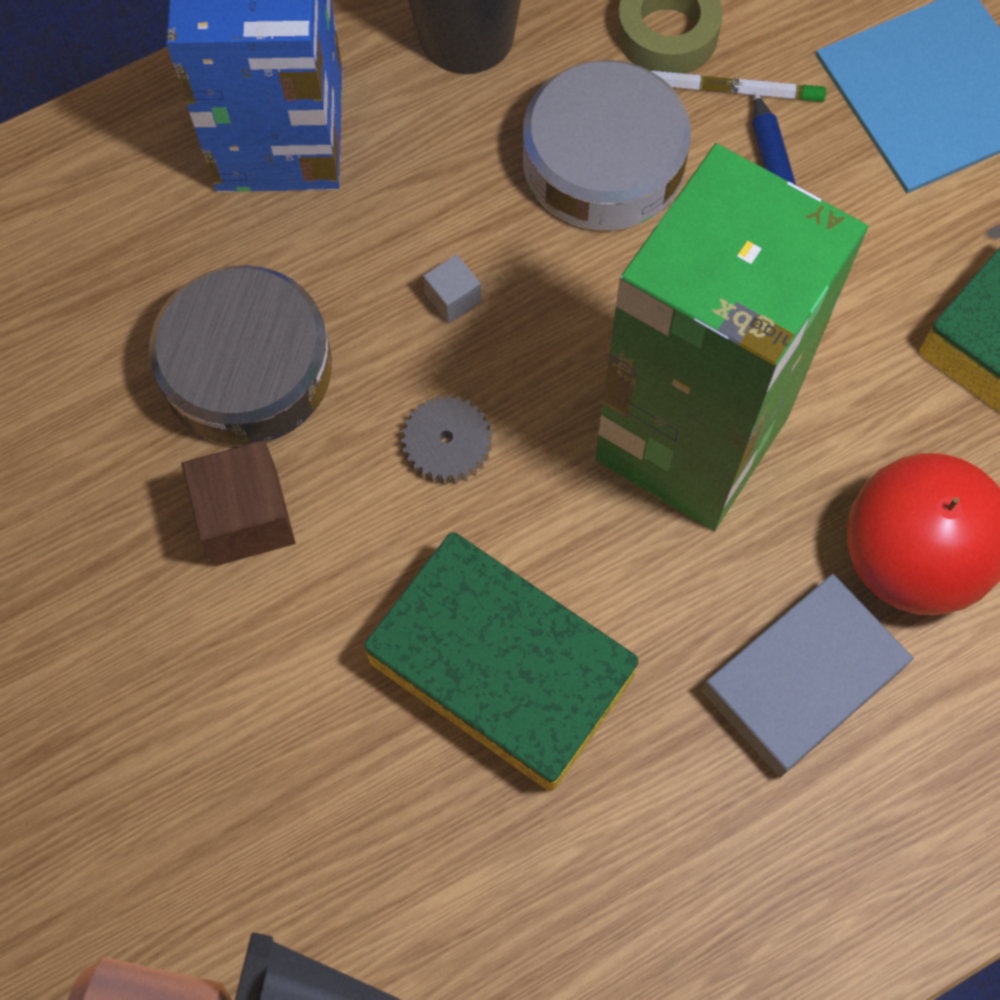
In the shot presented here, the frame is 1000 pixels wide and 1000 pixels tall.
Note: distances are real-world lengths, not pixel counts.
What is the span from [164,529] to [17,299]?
0.493 ft

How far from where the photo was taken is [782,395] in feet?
2.14

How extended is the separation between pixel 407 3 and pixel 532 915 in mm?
490

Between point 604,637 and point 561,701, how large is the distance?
35 millimetres

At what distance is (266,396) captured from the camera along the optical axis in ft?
2.37

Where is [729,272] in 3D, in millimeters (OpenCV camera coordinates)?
(86, -85, 575)

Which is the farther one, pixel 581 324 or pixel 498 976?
pixel 581 324

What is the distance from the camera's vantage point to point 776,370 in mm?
570

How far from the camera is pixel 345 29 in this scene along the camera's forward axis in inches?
32.98

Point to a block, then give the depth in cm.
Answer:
(452, 288), 75.8 cm

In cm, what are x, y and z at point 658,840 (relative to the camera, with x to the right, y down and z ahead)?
(7.1, 15.2, 68.4)

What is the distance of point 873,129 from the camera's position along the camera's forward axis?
31.78 inches

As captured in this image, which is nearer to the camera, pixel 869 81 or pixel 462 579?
pixel 462 579

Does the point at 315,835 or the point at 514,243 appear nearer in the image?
the point at 315,835

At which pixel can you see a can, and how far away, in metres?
(605, 144), 0.770 metres

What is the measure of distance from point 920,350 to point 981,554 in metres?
0.14

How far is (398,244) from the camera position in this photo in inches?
31.13

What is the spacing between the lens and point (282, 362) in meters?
0.73

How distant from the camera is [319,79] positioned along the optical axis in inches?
28.30
